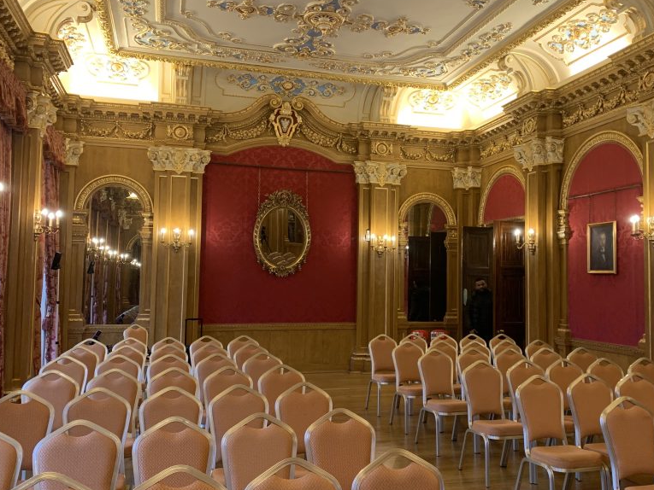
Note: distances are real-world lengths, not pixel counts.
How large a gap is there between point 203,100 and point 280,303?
3970mm

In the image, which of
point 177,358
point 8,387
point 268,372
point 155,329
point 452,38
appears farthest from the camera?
point 155,329

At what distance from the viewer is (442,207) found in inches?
515

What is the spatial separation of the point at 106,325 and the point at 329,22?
21.2 ft

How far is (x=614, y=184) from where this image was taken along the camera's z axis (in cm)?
891

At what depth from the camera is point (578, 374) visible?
5.96 meters

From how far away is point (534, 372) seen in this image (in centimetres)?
605

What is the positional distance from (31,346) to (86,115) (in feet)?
15.0

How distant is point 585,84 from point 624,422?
651cm

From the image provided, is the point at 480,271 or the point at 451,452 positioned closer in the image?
the point at 451,452

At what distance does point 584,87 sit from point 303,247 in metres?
5.71

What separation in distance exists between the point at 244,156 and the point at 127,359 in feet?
21.7

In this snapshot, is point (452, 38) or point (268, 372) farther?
point (452, 38)

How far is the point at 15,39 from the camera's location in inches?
310

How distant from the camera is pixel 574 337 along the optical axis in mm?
9768

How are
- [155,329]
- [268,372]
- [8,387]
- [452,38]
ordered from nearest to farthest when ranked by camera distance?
1. [268,372]
2. [8,387]
3. [452,38]
4. [155,329]

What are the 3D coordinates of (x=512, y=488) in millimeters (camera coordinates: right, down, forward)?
(1526, 2007, 5304)

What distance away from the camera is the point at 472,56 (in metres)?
10.2

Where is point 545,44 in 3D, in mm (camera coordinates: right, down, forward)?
(3310, -3033, 9740)

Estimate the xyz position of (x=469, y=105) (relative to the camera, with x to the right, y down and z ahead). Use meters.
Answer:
(2.84, -2.78, 12.89)

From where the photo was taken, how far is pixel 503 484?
213 inches

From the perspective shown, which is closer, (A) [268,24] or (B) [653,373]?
(B) [653,373]

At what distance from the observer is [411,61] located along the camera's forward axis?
10.5 meters
